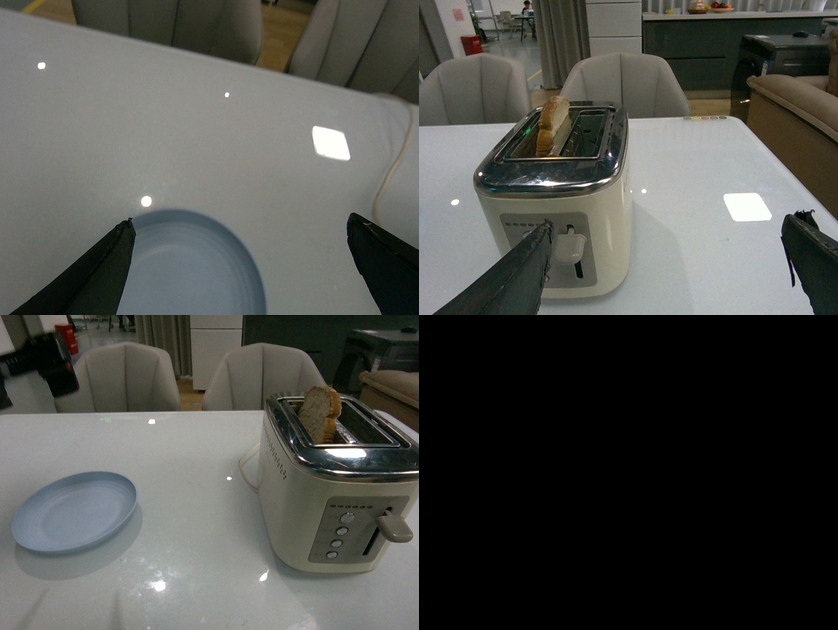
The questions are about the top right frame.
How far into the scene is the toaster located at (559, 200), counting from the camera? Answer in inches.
9.8 inches
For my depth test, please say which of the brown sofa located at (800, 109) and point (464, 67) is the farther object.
the brown sofa located at (800, 109)
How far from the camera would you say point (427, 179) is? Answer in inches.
24.1 inches
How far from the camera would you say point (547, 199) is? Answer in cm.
24.9 centimetres
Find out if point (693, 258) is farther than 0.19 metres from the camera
yes
